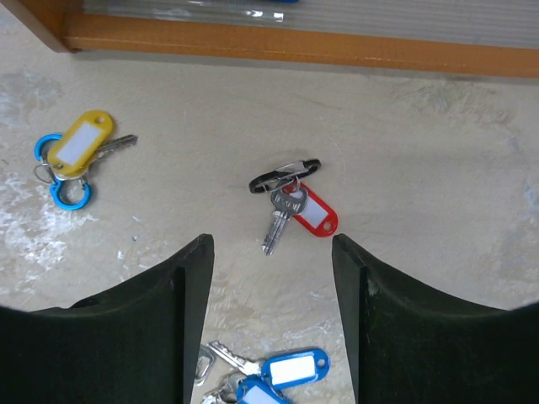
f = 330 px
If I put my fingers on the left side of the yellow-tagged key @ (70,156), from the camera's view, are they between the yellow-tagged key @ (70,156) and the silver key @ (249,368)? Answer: no
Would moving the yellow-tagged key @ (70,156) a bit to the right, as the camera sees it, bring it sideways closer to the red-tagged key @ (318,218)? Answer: yes
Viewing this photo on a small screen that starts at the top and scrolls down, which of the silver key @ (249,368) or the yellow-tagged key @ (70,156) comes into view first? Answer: the yellow-tagged key
